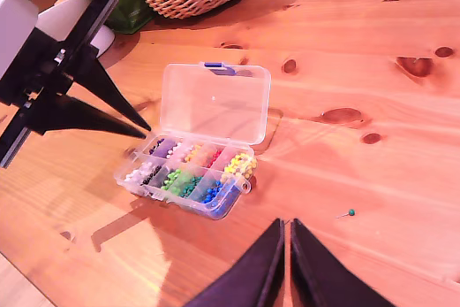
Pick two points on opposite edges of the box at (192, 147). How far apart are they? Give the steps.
Physical size ≈ 12.8 cm
Edges: (175, 204), (220, 63)
Size in the image = sqrt((220 - 175)^2 + (204 - 63)^2) = 148 px
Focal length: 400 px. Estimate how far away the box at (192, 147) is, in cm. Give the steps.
Depth = focal length * physical size / size in the image = 400 * 12.8 / 148 = 34.6 cm
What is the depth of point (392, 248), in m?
0.237
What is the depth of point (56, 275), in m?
0.324
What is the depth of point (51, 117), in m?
0.312
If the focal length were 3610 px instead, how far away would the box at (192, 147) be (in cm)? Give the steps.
Depth = focal length * physical size / size in the image = 3610 * 12.8 / 148 = 312.2 cm
